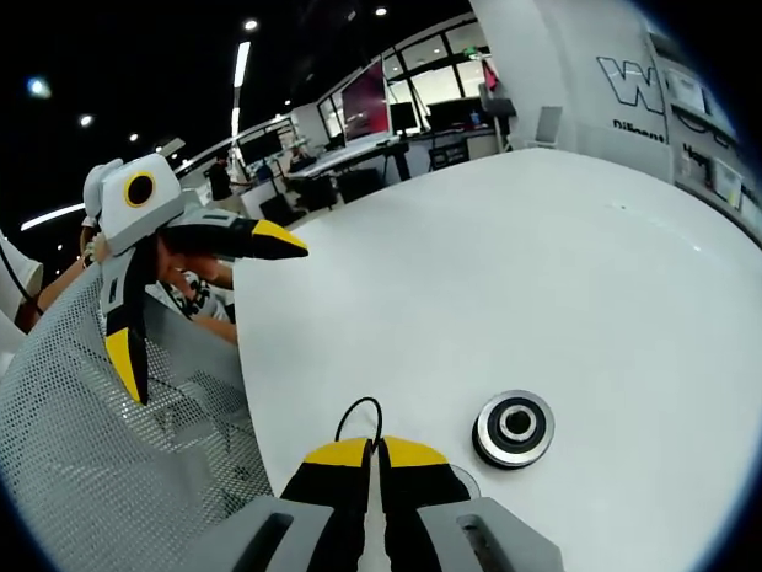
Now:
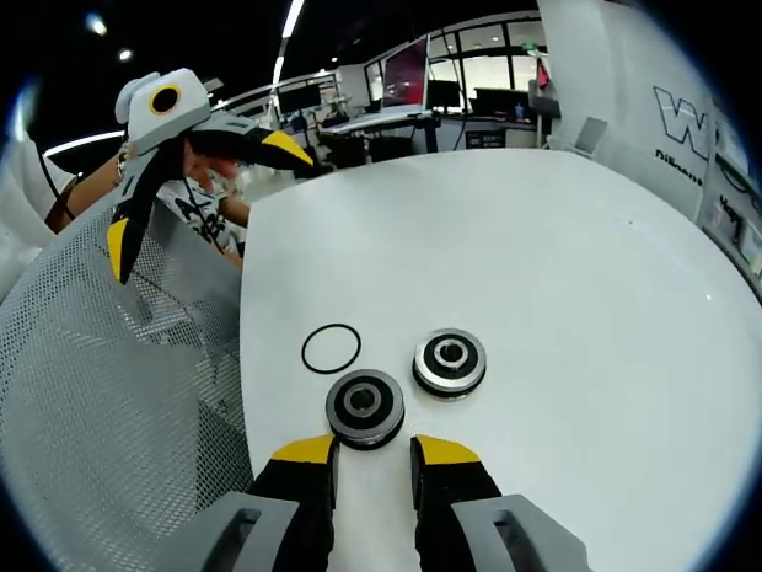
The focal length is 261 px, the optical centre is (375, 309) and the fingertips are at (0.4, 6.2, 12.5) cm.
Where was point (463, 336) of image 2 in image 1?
[526, 398]
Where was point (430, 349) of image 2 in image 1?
[494, 422]
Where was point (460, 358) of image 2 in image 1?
[528, 427]
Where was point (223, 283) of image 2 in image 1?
[221, 364]
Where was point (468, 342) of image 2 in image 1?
[532, 404]
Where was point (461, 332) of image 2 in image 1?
[522, 393]
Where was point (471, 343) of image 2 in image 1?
[535, 404]
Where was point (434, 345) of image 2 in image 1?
[497, 416]
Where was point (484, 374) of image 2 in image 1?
[551, 432]
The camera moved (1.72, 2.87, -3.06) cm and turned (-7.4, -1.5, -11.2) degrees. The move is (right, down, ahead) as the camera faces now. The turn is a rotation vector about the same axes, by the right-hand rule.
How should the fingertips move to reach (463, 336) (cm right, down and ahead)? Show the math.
Match in image 1: (526, 398)
Lens distortion: too large to triangulate
Depth by eye ~ 15.1 cm
Right of the camera ~ 5.4 cm
Down from the camera ~ 1.7 cm
Offset = (right, down, depth) - fingertips = (5.4, 1.7, 15.1) - (0.4, 6.2, 12.5) = (5.0, -4.5, 2.6) cm
Would the fingertips close on that exact spot? no
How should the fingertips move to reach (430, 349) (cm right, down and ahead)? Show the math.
Match in image 1: (494, 422)
Lens distortion: too large to triangulate
Depth by eye ~ 14.9 cm
Right of the camera = (x - centre x) * depth / focal length = (430 - 375) * 14.9 / 261 = 3.1 cm
Down from the camera = (y - centre y) * depth / focal length = (349 - 309) * 14.9 / 261 = 2.3 cm
Offset = (right, down, depth) - fingertips = (3.1, 2.3, 14.9) - (0.4, 6.2, 12.5) = (2.7, -3.9, 2.4) cm
Would the fingertips close on that exact spot? no
